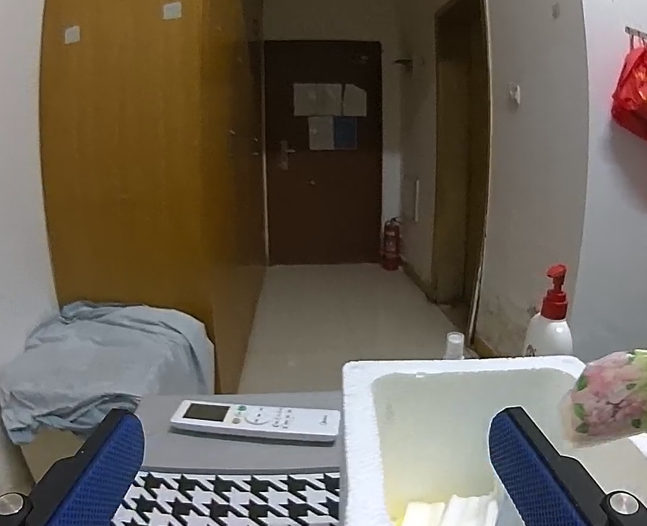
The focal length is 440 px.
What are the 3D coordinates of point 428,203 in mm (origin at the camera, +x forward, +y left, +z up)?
(3061, -752, 433)

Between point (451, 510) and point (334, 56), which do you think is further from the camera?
point (334, 56)

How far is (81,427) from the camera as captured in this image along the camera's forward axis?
0.907 m

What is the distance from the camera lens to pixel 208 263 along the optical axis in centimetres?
142.6

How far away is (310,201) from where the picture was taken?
12.766 feet

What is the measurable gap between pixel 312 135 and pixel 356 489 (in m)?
3.782

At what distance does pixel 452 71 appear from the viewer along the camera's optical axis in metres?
2.603

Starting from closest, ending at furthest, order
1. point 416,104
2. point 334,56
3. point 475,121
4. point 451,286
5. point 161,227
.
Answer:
1. point 161,227
2. point 475,121
3. point 451,286
4. point 416,104
5. point 334,56

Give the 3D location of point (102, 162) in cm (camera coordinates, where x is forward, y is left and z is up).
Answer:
(126.7, 71.6, 33.7)

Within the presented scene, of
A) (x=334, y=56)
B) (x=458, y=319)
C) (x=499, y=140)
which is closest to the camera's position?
(x=499, y=140)

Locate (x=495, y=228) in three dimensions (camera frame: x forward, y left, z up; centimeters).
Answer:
(204.2, -85.1, 18.0)

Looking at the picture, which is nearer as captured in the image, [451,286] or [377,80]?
[451,286]

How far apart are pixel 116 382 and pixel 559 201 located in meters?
1.589

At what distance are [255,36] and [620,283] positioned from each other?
2.845 meters

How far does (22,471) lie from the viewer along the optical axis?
0.989 meters

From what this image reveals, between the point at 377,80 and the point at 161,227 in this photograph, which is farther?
the point at 377,80

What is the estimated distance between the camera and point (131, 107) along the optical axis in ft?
4.034

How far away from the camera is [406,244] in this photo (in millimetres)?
3692

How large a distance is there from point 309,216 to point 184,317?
2.646 m

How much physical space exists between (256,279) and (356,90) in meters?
1.940

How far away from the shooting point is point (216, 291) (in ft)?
4.985

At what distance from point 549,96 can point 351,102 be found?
245.1 centimetres

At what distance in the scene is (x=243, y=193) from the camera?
7.866 ft
